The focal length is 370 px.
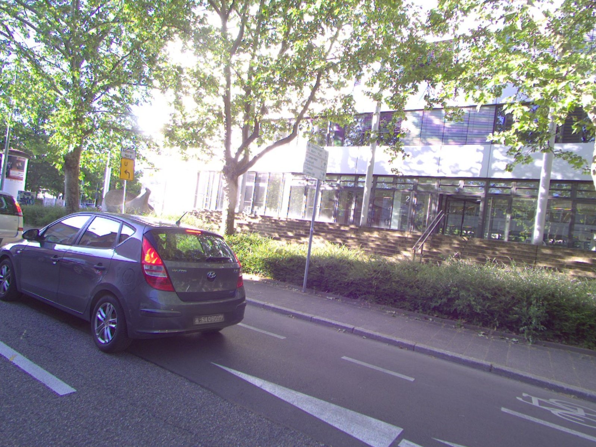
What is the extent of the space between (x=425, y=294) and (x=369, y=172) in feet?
36.6

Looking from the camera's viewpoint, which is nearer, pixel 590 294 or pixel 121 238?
pixel 121 238

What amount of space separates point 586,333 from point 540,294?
995 millimetres

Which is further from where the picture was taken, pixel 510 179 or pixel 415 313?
pixel 510 179

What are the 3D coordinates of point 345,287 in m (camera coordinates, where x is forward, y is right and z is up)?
(8.91, 1.15, -1.49)

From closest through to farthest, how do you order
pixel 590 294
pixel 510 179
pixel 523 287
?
pixel 590 294, pixel 523 287, pixel 510 179

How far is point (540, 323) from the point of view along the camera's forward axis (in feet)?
22.0

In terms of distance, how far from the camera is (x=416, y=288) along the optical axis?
27.1 ft

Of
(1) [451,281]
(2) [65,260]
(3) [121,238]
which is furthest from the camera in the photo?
(1) [451,281]

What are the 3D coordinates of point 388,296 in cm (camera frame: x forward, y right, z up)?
(839, 209, -162)

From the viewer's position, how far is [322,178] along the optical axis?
9.30 metres

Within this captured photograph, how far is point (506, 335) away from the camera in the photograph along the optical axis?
6.88 m

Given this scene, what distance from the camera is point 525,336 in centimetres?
679

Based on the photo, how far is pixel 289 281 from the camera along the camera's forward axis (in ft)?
32.2

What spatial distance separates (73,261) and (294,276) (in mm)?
5941

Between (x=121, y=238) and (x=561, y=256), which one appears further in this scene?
(x=561, y=256)

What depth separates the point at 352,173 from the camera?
23.1 meters

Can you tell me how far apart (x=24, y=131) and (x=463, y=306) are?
4866 centimetres

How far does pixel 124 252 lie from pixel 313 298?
17.6ft

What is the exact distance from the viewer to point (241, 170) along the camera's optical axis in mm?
11976

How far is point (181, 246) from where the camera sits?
422 centimetres

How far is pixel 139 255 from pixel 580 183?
1993 centimetres

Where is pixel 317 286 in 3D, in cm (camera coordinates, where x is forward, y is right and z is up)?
(938, 52, -156)
